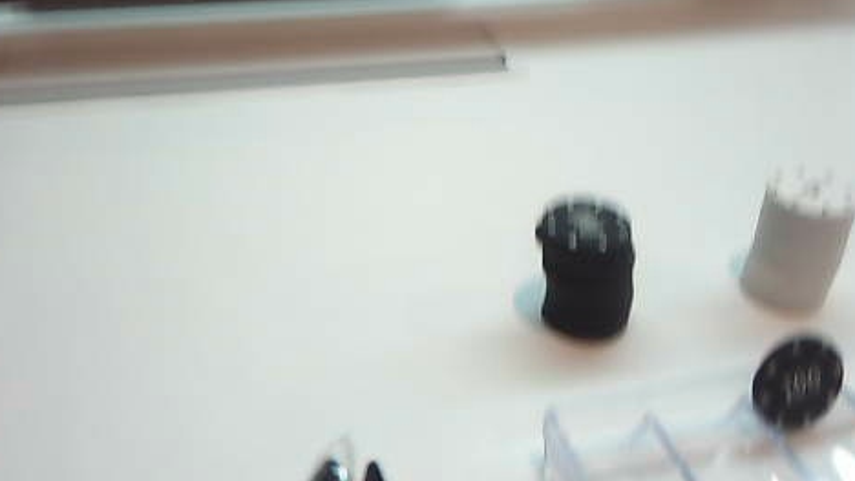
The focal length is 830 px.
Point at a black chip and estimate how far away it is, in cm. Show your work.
Position in the image: (797, 388)
Edges: (762, 417), (832, 348)
Apparent span = √((832 - 762)² + (417 - 348)²) = 98 px
Real span ≈ 3.7 cm
Depth = focal length × real span / apparent span = 830 × 3.7 / 98 = 31.3 cm
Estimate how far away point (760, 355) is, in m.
0.360
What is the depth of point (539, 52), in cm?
65.9
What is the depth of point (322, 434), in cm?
32.1
